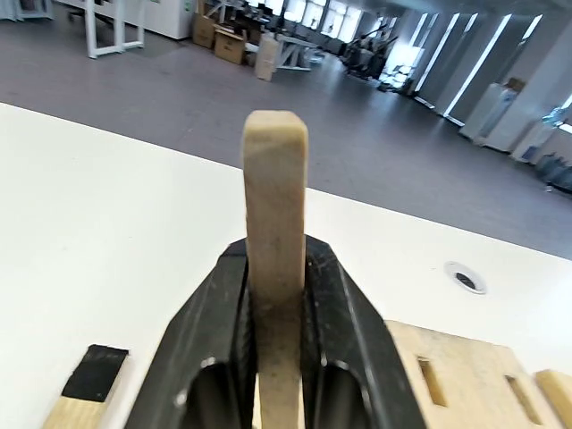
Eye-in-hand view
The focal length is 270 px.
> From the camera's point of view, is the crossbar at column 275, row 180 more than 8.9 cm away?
No
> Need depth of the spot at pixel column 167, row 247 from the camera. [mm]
Approximately 271 mm
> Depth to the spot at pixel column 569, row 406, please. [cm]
Approximately 24.3 cm
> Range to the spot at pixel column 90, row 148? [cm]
Approximately 35.3 cm
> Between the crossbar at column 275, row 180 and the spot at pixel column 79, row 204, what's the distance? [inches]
Approximately 12.0 in
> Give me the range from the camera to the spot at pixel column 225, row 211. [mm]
Approximately 339 mm
